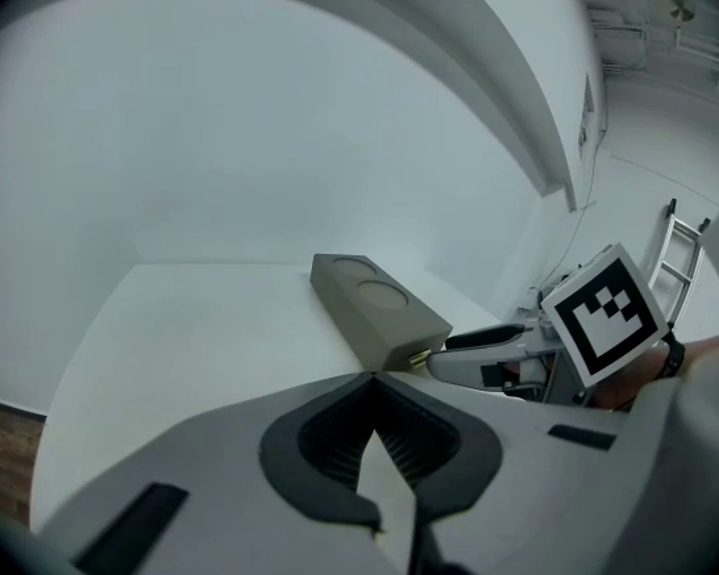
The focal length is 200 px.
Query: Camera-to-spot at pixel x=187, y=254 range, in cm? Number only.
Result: 33.8
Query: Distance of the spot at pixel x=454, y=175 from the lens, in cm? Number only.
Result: 53.5
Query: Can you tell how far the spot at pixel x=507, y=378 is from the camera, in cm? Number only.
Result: 13.1
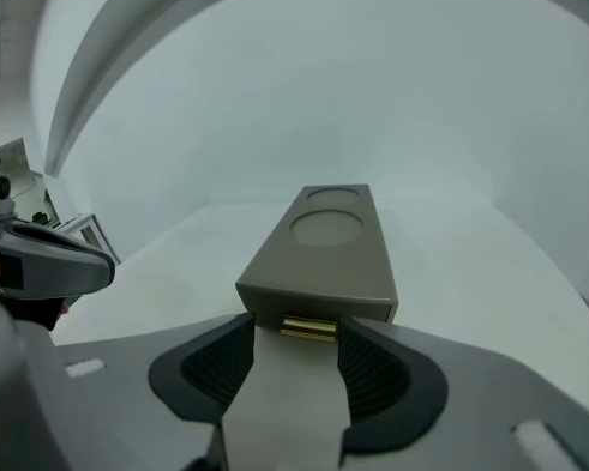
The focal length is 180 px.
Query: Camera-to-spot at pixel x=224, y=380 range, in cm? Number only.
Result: 7.6
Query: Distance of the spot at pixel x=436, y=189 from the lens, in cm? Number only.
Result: 33.6
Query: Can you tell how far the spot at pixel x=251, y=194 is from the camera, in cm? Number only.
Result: 49.6
